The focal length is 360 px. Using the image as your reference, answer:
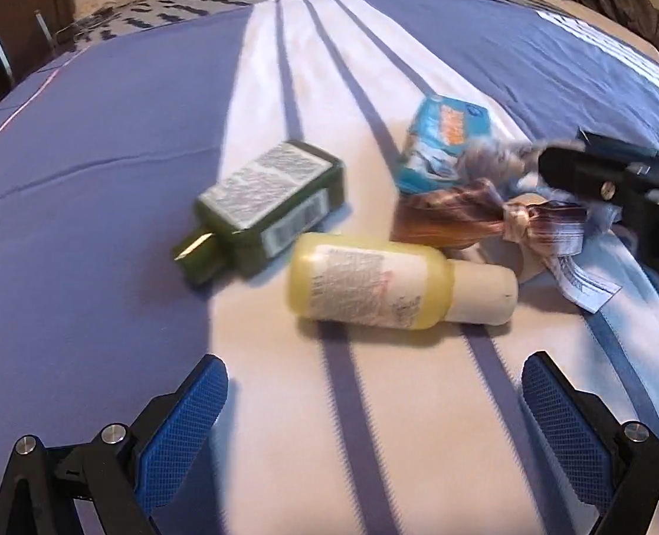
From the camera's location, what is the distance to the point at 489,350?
12.1 centimetres

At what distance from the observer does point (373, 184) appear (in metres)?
0.185

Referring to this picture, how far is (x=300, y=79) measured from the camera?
0.285m

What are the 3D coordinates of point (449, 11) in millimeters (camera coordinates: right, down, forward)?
(185, -425, 468)

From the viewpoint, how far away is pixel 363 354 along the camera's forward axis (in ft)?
0.415

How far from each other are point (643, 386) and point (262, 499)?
14.5cm

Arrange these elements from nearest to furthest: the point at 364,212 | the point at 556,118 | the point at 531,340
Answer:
1. the point at 531,340
2. the point at 364,212
3. the point at 556,118

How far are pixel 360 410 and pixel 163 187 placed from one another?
166 millimetres

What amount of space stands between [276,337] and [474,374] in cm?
7.3

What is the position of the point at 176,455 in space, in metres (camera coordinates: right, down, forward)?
(-0.041, 0.048, 0.079)

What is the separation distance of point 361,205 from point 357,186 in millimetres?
15

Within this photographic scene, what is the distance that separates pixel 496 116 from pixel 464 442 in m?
0.221

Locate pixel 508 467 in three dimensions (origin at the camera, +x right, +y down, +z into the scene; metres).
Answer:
(0.054, 0.065, 0.093)

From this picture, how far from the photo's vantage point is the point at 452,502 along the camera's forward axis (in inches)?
3.52

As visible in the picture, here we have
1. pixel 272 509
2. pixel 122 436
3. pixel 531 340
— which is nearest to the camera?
pixel 122 436

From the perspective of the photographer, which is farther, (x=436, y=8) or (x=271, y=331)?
(x=436, y=8)

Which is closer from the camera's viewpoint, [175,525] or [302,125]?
[175,525]

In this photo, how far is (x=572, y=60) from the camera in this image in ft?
1.187

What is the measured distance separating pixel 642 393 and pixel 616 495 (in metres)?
0.089

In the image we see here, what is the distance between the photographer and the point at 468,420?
0.106 metres

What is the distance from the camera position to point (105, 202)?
0.193 m

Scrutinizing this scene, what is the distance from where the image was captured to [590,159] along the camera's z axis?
0.101m

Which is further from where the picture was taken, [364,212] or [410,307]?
[364,212]
